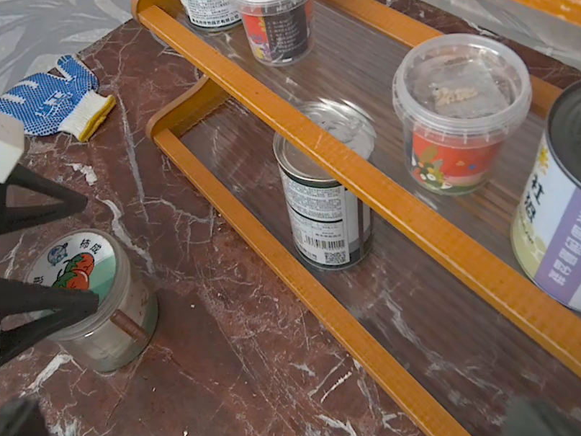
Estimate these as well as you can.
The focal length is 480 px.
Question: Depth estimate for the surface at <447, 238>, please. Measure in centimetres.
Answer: Roughly 28 cm from the viewpoint.

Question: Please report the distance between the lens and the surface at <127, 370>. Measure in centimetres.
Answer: 44 cm, roughly.

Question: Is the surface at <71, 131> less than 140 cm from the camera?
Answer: yes

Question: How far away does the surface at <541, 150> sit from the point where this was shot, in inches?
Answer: Maybe 9 in.

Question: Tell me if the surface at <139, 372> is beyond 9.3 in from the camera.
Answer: yes

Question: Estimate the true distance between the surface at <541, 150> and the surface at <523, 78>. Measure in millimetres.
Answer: It's about 50 mm.

